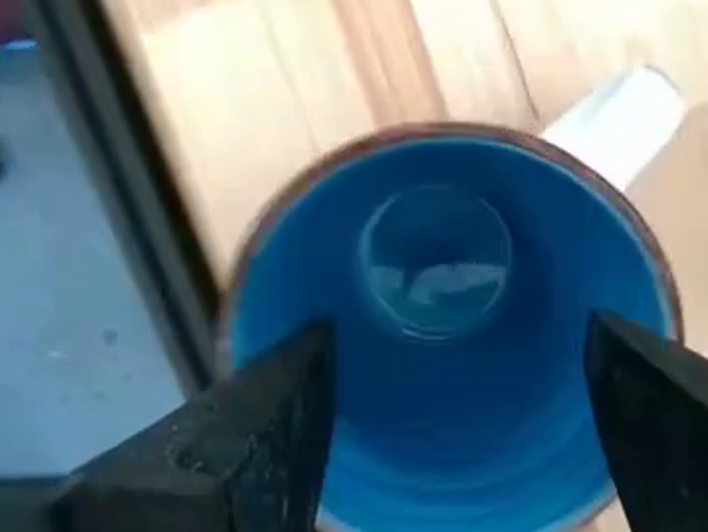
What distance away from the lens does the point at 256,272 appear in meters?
0.116

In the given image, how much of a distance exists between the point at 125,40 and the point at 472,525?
190 millimetres

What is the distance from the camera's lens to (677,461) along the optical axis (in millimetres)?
78

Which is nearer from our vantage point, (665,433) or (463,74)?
(665,433)

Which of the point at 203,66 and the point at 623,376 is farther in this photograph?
the point at 203,66

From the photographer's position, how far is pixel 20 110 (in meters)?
1.051

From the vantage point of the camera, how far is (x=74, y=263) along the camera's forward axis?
1109 millimetres

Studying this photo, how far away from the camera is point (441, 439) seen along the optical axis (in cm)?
15.2

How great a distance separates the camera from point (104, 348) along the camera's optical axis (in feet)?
3.738

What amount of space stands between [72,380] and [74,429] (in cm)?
9.4

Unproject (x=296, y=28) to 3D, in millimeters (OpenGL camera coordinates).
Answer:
(-19, 79, -212)

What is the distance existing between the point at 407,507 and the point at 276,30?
6.12 inches

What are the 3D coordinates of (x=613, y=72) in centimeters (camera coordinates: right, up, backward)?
(8.5, 6.3, -20.0)

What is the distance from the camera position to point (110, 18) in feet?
0.728

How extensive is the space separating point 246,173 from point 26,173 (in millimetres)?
994

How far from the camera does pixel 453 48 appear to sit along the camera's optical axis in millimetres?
206

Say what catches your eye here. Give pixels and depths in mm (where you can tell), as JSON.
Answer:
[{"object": "white handle", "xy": [621, 110]}, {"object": "blue mug", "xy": [443, 332], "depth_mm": 188}]

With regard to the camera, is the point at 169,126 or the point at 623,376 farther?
the point at 169,126
